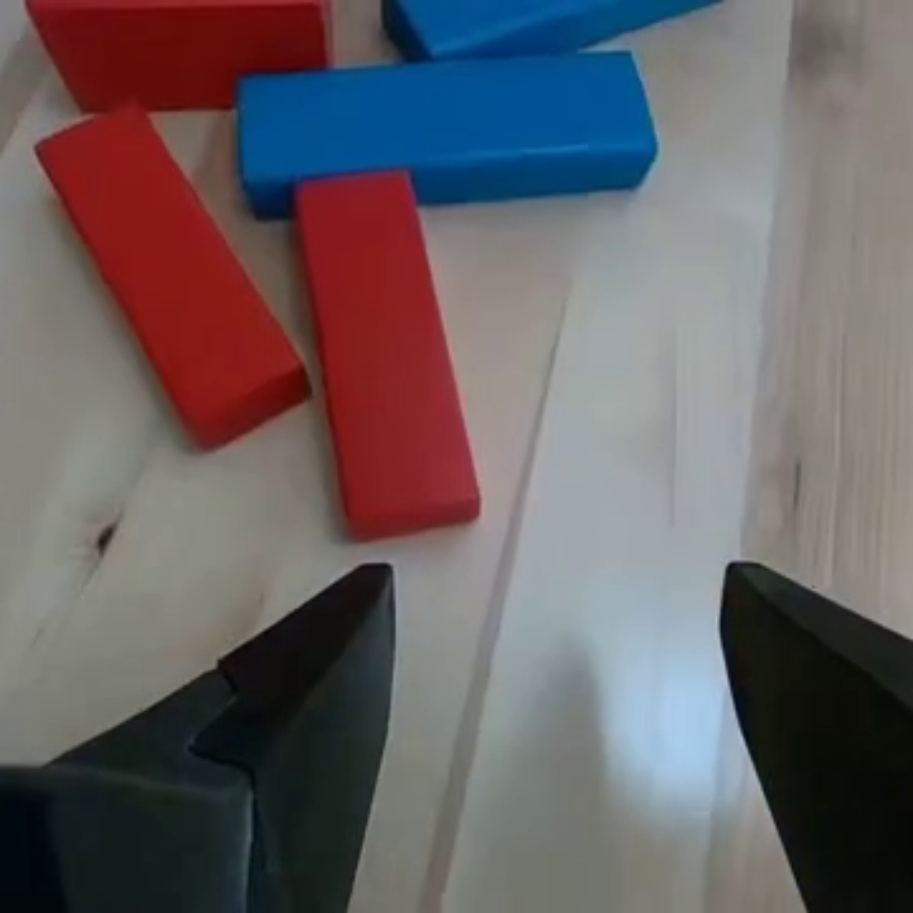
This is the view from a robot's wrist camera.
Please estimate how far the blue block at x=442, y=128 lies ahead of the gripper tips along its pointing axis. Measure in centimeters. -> ~9.6 cm
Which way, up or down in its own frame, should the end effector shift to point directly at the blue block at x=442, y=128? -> up
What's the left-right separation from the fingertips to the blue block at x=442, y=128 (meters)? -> 0.020 m left
